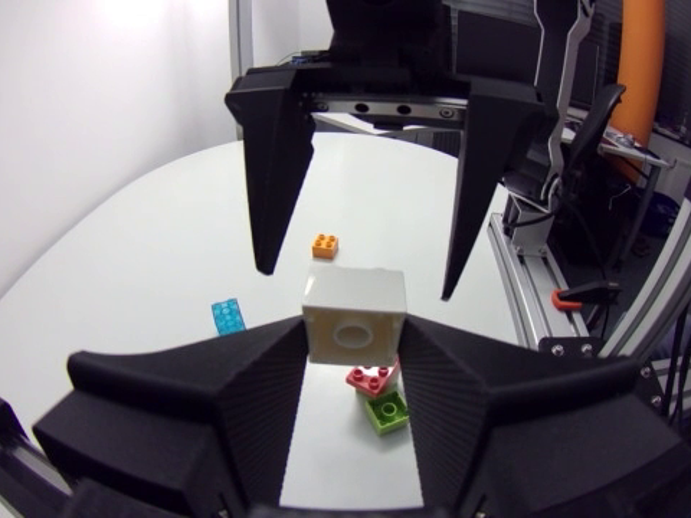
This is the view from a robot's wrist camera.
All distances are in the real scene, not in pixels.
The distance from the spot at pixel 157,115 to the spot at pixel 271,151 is 37.8 inches.
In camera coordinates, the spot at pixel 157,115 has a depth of 31.9 inches.
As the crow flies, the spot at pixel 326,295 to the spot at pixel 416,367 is 1.4 inches.
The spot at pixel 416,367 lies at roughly 3.2 inches from the camera.
